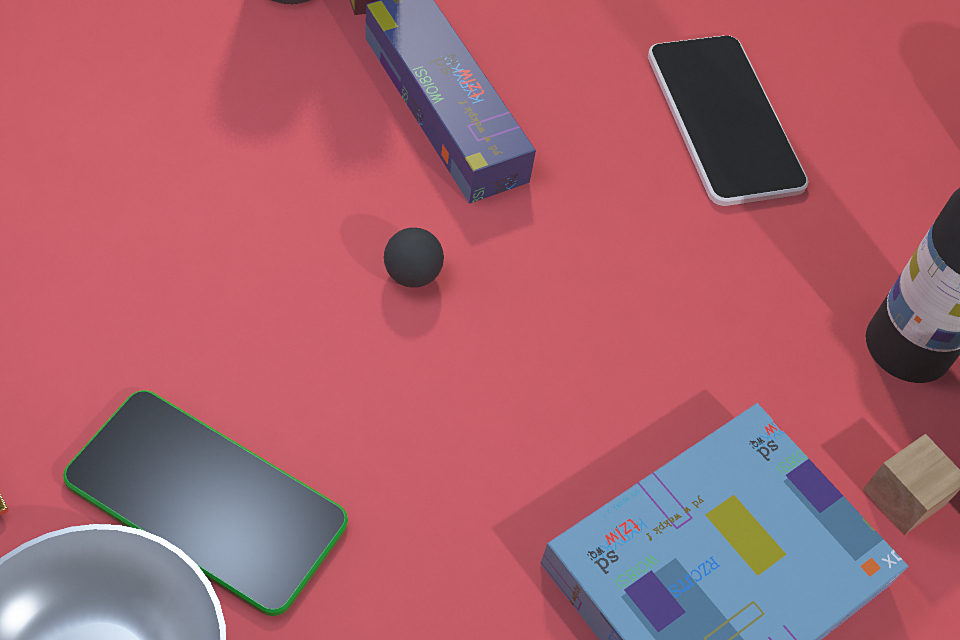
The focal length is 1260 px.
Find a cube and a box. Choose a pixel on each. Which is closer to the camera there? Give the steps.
Cube: at (914, 484), depth ≈ 75.6 cm
Box: at (449, 97), depth ≈ 89.2 cm
Depths: 75.6 < 89.2
Closer: cube
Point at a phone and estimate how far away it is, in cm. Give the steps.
Position in the image: (208, 500)
Edges: (98, 430), (316, 568)
Apparent size = sqrt((316 - 98)^2 + (568 - 430)^2) = 258 px
Actual size ≈ 15.9 cm
Depth = focal length * actual size / apparent size = 1260 * 15.9 / 258 = 77.7 cm
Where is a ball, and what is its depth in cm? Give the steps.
Position in the image: (413, 257)
Edges: (414, 227), (414, 287)
Apparent size = 287 - 227 = 60 px
Actual size ≈ 3.9 cm
Depth = focal length * actual size / apparent size = 1260 * 3.9 / 60 = 81.9 cm
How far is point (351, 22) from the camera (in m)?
0.97
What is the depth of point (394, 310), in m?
0.83
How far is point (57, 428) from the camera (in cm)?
76.4
